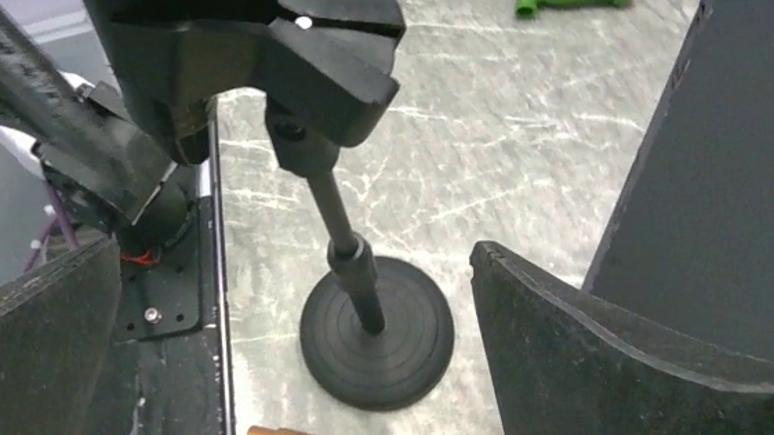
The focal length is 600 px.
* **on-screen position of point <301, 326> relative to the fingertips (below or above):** Below
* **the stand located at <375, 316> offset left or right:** Right by 4.4 centimetres
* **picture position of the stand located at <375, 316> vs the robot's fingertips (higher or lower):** Lower
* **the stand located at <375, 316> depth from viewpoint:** 39.0 centimetres
